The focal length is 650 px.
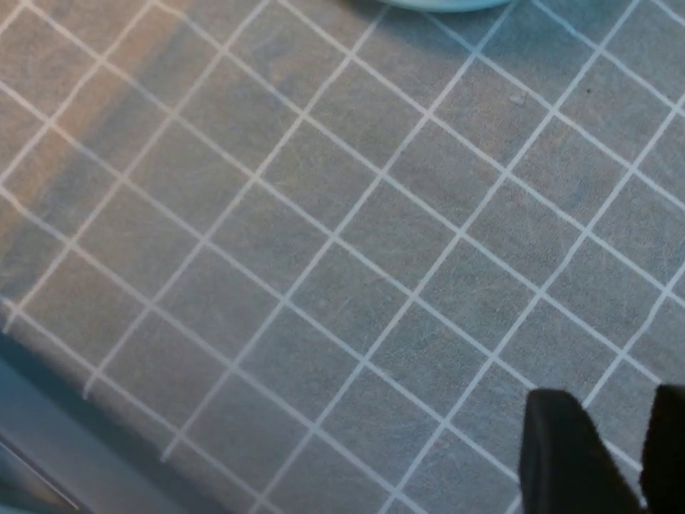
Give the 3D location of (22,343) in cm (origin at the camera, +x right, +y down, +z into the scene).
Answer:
(-15.1, 4.1, 31.5)

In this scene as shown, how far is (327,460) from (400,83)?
7.34 inches

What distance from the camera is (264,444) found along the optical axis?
11.97 inches

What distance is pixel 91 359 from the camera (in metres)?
0.31

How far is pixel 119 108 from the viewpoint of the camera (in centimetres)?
32.2

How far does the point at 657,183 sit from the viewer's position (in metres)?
0.32

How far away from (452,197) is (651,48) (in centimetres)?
12.8

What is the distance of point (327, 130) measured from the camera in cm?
32.0

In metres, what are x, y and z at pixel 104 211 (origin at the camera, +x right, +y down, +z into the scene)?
(-0.113, -0.022, 0.317)

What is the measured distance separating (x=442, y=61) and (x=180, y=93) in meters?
0.13

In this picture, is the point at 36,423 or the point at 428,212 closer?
the point at 428,212

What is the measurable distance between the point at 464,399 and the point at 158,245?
164 mm

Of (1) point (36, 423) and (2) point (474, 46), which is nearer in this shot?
(2) point (474, 46)

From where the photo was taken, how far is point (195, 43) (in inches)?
12.79

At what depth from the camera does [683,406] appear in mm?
106

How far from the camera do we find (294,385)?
30.7 centimetres

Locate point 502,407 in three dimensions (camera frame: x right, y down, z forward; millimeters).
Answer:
(77, 72, 305)

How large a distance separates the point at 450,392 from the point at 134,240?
16.7cm

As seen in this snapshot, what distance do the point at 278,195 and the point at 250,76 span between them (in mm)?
61

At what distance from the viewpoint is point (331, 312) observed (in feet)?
1.02
